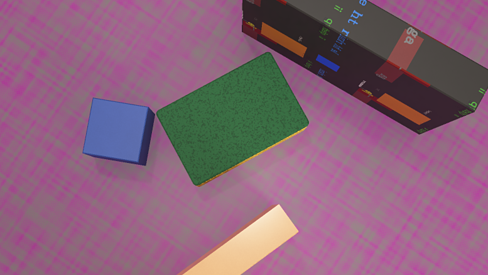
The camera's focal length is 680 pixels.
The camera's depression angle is 84 deg.
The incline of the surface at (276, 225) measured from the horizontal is 0 deg.
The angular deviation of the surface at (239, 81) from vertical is 90 deg.
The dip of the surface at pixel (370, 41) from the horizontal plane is 0 deg.
